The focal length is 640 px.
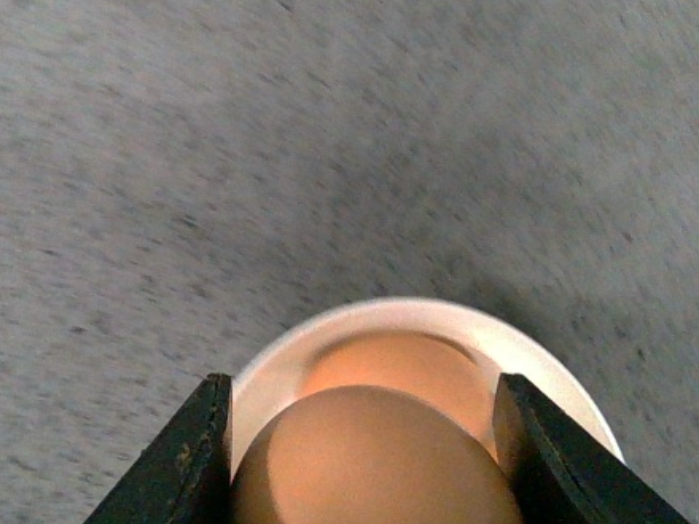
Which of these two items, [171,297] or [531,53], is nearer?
[171,297]

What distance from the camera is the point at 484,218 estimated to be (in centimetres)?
23.2

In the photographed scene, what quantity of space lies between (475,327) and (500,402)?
84 mm

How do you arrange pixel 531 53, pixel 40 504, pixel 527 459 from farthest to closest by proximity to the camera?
pixel 531 53 > pixel 40 504 > pixel 527 459

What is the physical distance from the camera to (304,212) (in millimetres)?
228

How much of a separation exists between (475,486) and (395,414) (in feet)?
0.045

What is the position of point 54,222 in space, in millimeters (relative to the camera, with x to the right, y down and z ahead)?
(-107, -15, 223)

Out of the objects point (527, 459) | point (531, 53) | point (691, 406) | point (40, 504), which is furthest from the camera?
point (531, 53)

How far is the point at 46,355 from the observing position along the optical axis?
21.3 centimetres

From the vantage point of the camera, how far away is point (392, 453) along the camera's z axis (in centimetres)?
8.3

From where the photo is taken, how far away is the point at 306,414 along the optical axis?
90 millimetres

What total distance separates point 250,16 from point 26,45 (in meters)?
0.089

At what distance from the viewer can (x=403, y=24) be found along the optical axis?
9.77 inches

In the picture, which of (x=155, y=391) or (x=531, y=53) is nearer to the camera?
(x=155, y=391)

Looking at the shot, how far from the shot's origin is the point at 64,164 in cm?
22.7

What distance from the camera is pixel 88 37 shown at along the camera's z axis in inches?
9.41

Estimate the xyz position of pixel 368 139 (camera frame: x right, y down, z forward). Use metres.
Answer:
(0.007, -0.046, 0.236)

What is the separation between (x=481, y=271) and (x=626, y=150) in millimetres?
74

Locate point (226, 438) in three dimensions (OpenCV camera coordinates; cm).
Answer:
(-1.7, 2.5, 8.8)

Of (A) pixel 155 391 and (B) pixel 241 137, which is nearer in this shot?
(A) pixel 155 391

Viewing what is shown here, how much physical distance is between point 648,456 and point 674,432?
0.040 ft

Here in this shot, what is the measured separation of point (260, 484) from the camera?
3.34 inches

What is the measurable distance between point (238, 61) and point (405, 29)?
2.60 inches
